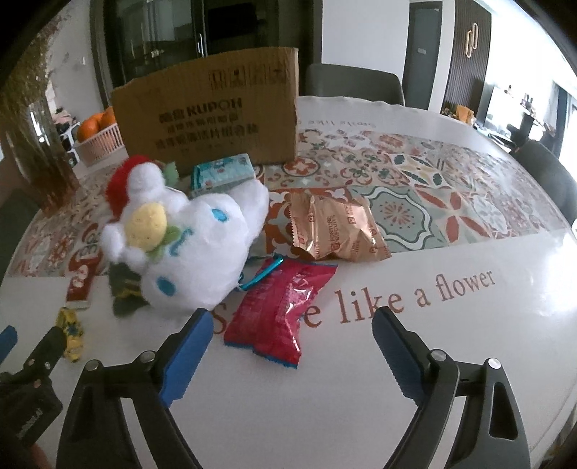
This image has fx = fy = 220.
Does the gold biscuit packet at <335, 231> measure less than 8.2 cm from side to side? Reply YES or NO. YES
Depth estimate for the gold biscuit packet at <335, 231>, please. 16.5 cm
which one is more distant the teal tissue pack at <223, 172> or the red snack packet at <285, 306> the teal tissue pack
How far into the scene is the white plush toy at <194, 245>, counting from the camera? 10.8 cm
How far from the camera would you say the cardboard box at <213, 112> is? 20.6 cm
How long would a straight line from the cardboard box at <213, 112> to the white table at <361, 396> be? 29.7 cm
